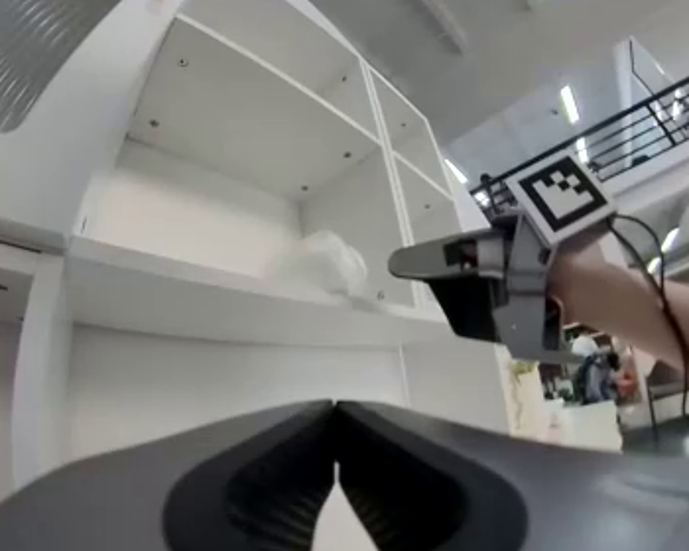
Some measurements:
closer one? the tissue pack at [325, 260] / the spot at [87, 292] The spot at [87, 292] is closer.
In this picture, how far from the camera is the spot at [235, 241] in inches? The spot at [235, 241] sits about 20.1 inches away.
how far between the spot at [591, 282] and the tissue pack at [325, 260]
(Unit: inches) Somewhere around 9.2 inches.
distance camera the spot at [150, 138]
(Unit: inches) That's 16.2 inches.
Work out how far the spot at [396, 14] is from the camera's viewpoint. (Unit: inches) Looks like 140.9 inches.
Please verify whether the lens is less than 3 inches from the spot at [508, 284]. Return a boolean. False
